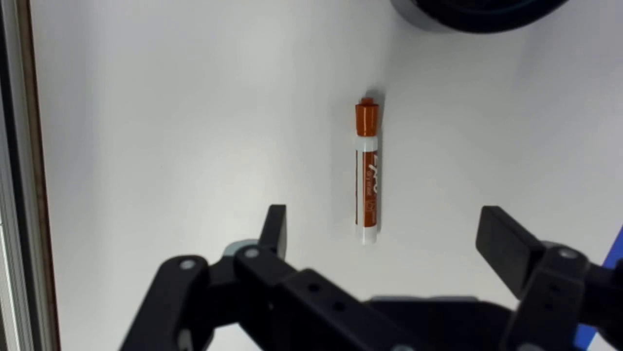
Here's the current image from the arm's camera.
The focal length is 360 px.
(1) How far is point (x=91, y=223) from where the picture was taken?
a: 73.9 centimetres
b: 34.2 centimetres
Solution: b
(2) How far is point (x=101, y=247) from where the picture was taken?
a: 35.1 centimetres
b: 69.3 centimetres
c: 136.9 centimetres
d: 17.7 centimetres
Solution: a
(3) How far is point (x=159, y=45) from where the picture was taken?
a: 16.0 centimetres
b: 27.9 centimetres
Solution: b
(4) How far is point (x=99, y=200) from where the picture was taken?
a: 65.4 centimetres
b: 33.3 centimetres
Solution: b
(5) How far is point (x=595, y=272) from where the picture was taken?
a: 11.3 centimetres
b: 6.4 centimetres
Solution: a
